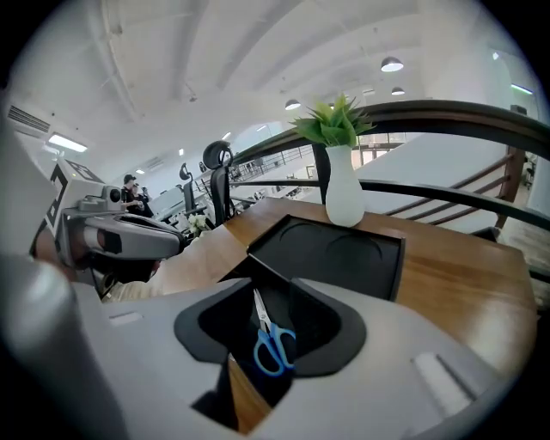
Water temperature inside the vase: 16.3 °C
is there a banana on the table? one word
No
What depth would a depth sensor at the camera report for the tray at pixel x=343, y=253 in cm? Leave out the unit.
18.5
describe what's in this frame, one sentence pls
A fisheye gripper view of a wooden table with a black tray, a white vase of green leaves and blue-handled scissors, in a bright indoor space with railings behind.
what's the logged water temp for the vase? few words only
16.3 °C
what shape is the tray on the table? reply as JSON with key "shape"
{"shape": "rectangular"}
